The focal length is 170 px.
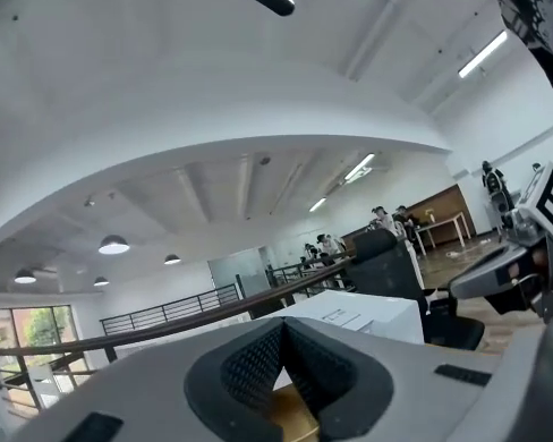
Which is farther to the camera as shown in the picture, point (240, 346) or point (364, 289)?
point (364, 289)

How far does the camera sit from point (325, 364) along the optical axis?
0.066 meters

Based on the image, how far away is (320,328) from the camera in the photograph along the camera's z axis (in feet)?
0.287

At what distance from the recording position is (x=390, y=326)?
0.209 m

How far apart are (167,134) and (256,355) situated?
1.662 meters

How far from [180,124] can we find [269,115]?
80.8 cm

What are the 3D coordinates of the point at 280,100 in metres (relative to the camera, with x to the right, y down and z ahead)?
(0.035, -1.268, 1.625)

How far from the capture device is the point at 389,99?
2276mm

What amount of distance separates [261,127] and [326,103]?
0.972m

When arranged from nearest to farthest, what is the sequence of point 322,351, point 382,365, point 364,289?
point 382,365 < point 322,351 < point 364,289

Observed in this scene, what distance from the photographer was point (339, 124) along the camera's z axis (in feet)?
5.930

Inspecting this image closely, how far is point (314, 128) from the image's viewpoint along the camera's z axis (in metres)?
1.676

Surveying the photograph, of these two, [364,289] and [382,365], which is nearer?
[382,365]

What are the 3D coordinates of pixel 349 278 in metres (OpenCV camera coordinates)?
(0.463, 0.357, 0.991)

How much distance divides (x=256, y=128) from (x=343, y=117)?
3.750ft

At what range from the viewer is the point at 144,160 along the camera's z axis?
3.641 ft

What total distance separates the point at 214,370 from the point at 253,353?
25 mm

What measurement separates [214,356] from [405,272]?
131.8 centimetres

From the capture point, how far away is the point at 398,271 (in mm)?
980

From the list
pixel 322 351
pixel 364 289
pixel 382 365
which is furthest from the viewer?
pixel 364 289

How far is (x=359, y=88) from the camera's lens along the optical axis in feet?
6.889

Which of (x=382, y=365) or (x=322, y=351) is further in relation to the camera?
(x=322, y=351)

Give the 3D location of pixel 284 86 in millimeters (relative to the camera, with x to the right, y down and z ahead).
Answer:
(86, -1500, 1673)
